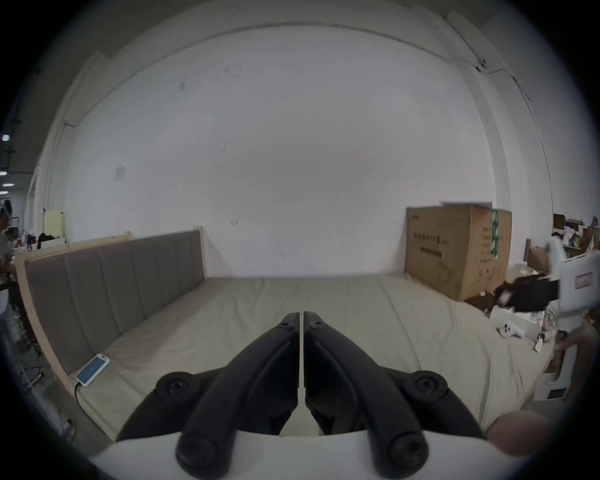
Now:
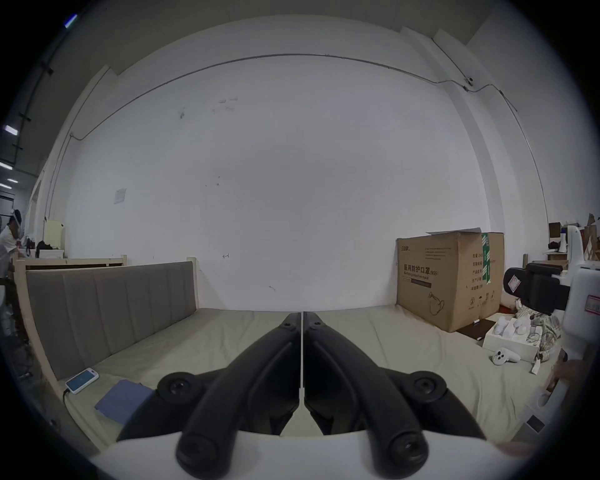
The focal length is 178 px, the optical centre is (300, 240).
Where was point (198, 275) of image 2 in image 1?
[206, 244]
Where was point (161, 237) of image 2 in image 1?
[165, 208]
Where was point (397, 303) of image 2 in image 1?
[405, 271]
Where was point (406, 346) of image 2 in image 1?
[418, 313]
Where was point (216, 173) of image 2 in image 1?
[221, 138]
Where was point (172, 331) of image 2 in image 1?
[182, 303]
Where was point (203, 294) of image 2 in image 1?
[211, 262]
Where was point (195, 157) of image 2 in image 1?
[197, 124]
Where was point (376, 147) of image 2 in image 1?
[387, 114]
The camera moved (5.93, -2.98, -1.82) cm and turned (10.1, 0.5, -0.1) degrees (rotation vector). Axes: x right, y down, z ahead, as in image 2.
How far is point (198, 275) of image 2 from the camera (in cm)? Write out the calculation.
Same point in image 1: (206, 244)
Lens distortion: too large to triangulate
Depth by eye: about 117.9 cm
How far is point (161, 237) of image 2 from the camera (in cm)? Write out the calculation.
Same point in image 1: (165, 208)
Lens distortion: too large to triangulate
Depth by eye: about 119.2 cm
